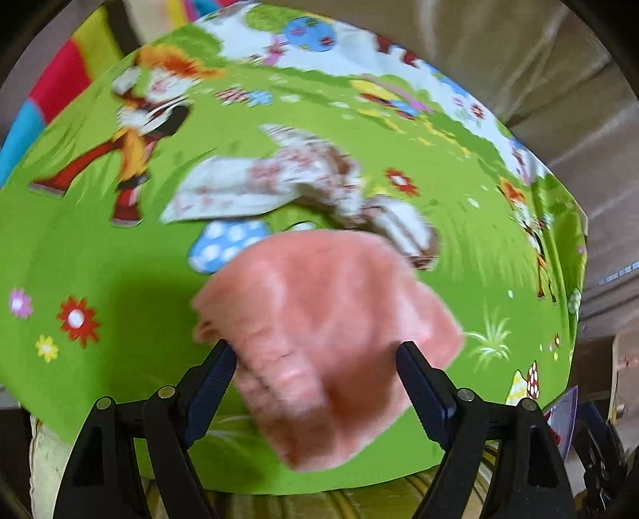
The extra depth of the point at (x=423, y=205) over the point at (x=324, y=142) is 49 millimetres.
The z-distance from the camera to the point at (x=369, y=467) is 126 millimetres.
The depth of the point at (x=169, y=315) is 124 millimetres.
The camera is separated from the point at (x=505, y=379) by 187 millimetres.
